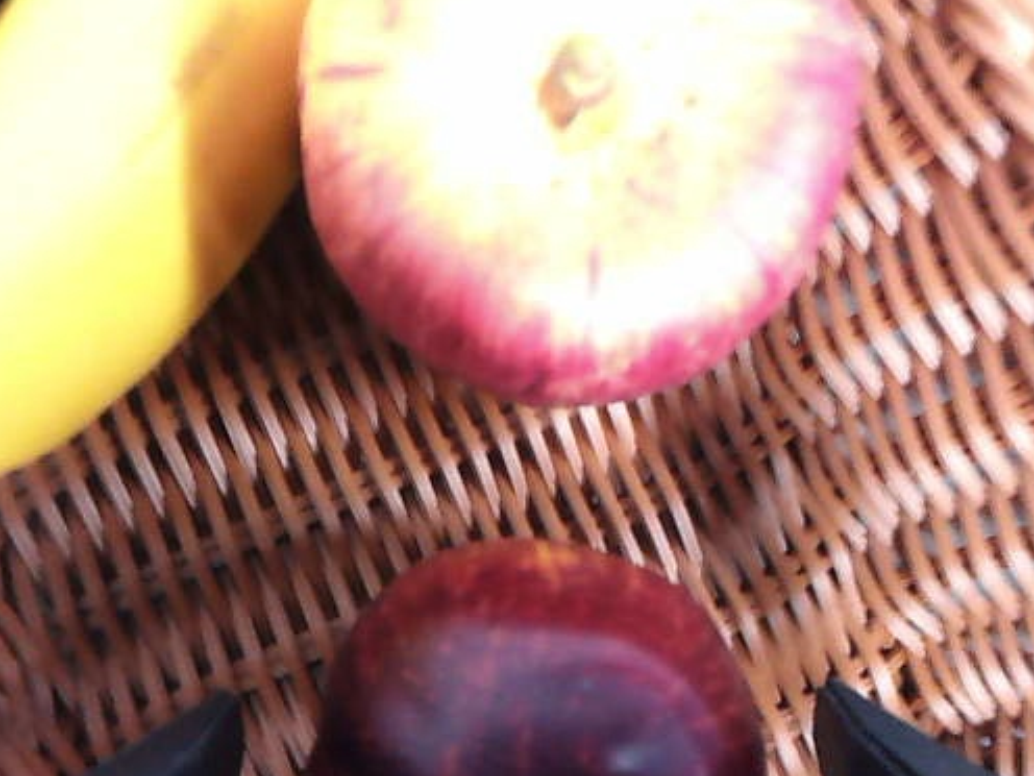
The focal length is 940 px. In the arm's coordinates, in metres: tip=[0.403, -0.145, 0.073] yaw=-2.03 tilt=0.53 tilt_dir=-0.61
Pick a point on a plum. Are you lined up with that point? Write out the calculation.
Plum: at (532, 766)
Going straight down, the gripper lands at: (540, 712)
Offset right in the picture ≈ -0.003 m
Offset up in the picture ≈ -0.004 m
Picture right, in the arm's axes = (cos(yaw), sin(yaw)) = (cos(-2.03), sin(-2.03)) = (-0.443, -0.896)
Picture up, in the arm's axes = (-sin(yaw), cos(yaw)) = (0.896, -0.443)
Move = offset right · picture right + offset up · picture up = -0.003 · (-0.443, -0.896) + (-0.004) · (0.896, -0.443) = (-0.002, 0.004) m
Goal = tip + move = (0.403, -0.145) + (-0.002, 0.004) = (0.401, -0.141) m
Distance to move = √((-0.002)² + 0.004²) = 0.004 m
Lined up (within 0.02 m)? 0.004 < 0.02, so yes
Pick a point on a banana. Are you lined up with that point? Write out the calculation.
Banana: at (48, 234)
Going straight down, the gripper lands at: (540, 712)
Offset right in the picture ≈ -0.056 m
Offset up in the picture ≈ 0.055 m
Picture right, in the arm's axes = (cos(yaw), sin(yaw)) = (cos(-2.03), sin(-2.03)) = (-0.443, -0.896)
Picture up, in the arm's axes = (-sin(yaw), cos(yaw)) = (0.896, -0.443)
Move = offset right · picture right + offset up · picture up = -0.056 · (-0.443, -0.896) + 0.055 · (0.896, -0.443) = (0.074, 0.026) m
Goal = tip + move = (0.403, -0.145) + (0.074, 0.026) = (0.477, -0.119) m
Distance to move = √(0.074² + 0.026²) = 0.078 m
Lined up (within 0.02 m)? 0.078 ≥ 0.02, so no
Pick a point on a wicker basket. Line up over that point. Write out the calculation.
Wicker basket: at (934, 464)
Going straight down, the gripper lands at: (540, 712)
Offset right in the picture ≈ 0.064 m
Offset up in the picture ≈ 0.036 m
Picture right, in the arm's axes = (cos(yaw), sin(yaw)) = (cos(-2.03), sin(-2.03)) = (-0.443, -0.896)
Picture up, in the arm's axes = (-sin(yaw), cos(yaw)) = (0.896, -0.443)
Move = offset right · picture right + offset up · picture up = 0.064 · (-0.443, -0.896) + 0.036 · (0.896, -0.443) = (0.004, -0.073) m
Goal = tip + move = (0.403, -0.145) + (0.004, -0.073) = (0.407, -0.218) m
Distance to move = √(0.004² + (-0.073)²) = 0.073 m
Lined up before the move (within 0.02 m)? 0.073 ≥ 0.02, so no
